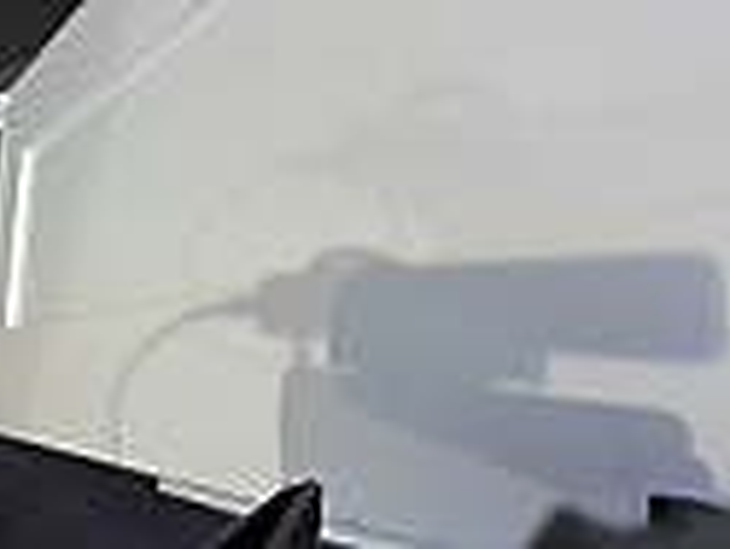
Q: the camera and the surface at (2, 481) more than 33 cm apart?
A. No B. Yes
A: B
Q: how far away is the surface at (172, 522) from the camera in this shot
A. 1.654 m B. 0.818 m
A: B
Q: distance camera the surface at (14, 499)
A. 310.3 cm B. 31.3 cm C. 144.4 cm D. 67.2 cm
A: D
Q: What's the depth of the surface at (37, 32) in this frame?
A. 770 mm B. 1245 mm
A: A
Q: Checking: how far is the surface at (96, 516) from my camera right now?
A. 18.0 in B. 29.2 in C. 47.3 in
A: B
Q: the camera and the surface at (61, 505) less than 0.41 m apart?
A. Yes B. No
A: B
